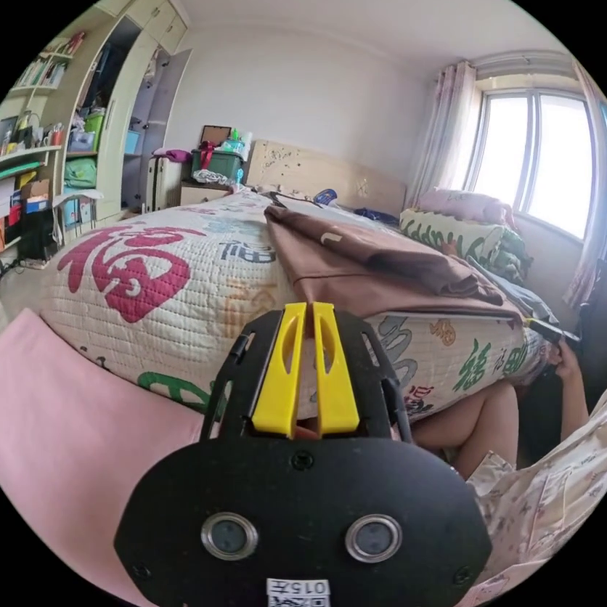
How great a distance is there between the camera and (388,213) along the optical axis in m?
3.39

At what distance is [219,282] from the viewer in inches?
11.35

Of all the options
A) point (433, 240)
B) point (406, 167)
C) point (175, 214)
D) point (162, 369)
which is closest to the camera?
point (162, 369)

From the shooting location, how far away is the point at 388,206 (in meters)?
3.34

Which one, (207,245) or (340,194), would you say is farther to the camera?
(340,194)

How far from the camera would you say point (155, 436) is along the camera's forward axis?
0.19 meters

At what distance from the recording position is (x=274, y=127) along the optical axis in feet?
8.22

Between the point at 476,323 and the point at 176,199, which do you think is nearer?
the point at 476,323

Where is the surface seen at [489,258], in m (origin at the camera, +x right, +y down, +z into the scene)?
(1.410, -0.342, 1.128)

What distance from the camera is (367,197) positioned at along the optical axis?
10.605ft

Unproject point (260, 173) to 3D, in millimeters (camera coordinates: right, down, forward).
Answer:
(-700, -2046, 2802)

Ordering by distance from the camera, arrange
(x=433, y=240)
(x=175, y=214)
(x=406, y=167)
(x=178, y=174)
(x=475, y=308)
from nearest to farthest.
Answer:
(x=475, y=308)
(x=175, y=214)
(x=433, y=240)
(x=178, y=174)
(x=406, y=167)

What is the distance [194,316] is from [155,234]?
0.656 feet

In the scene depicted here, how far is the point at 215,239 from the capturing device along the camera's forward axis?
0.39m

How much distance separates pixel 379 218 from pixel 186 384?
3.35 m

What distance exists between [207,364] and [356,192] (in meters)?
3.70

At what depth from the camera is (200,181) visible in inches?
87.81

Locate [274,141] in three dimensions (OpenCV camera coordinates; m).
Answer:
(-0.490, -2.562, 2.615)

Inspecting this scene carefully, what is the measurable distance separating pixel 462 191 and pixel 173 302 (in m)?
2.50

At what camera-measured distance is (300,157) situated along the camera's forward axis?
9.136ft

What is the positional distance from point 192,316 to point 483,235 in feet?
6.25

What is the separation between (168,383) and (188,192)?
2.76 meters

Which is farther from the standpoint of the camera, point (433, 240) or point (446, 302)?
point (433, 240)
